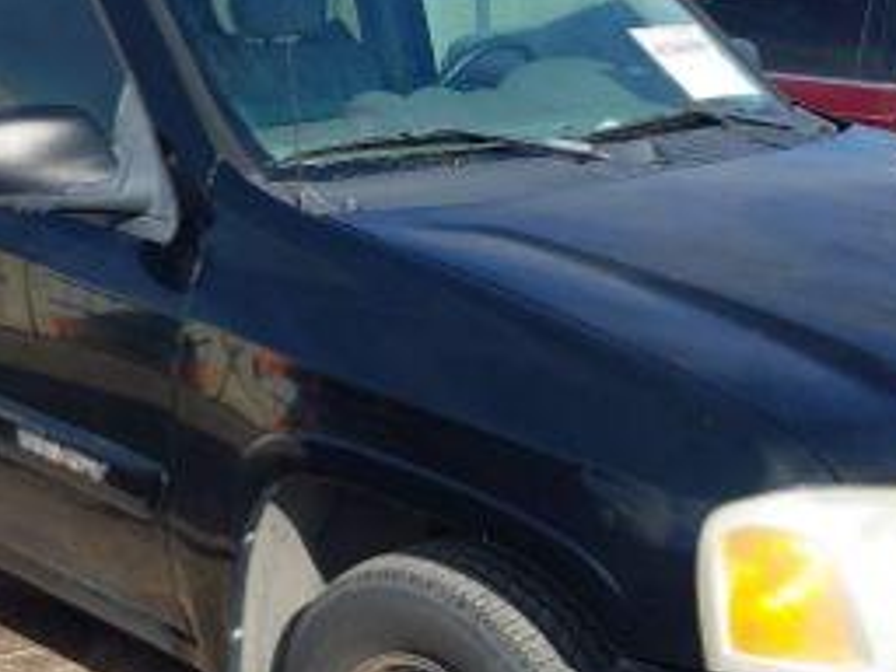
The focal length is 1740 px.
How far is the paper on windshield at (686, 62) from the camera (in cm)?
390.3
